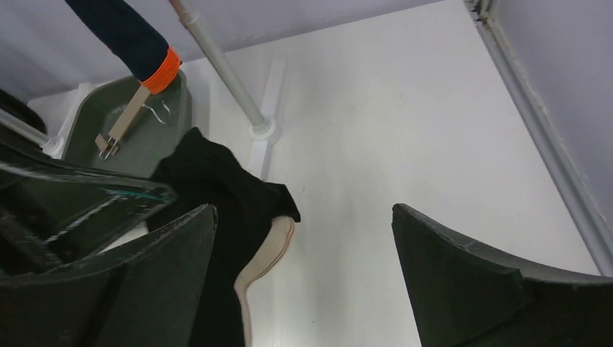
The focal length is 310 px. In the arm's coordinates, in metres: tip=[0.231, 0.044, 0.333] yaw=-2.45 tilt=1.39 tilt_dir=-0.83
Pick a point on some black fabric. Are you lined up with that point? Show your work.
Black fabric: at (207, 177)
Where the gripper would land if it went straight down: (358, 297)
Error right in the picture ≈ -0.084 m
Error up in the picture ≈ 0.052 m
Picture right, in the arm's axes = (cos(yaw), sin(yaw)) = (cos(-2.45), sin(-2.45)) = (-0.770, -0.638)
Picture up, in the arm's axes = (-sin(yaw), cos(yaw)) = (0.638, -0.770)
Move = error right * picture right + error up * picture up = -0.084 * (-0.770, -0.638) + 0.052 * (0.638, -0.770) = (0.098, 0.014) m
New position = tip + move = (0.231, 0.044) + (0.098, 0.014) = (0.329, 0.058) m
Length of the move = sqrt(0.098^2 + 0.014^2) = 0.099 m
Lined up (within 0.02 m)? 0.099 >= 0.02, so no
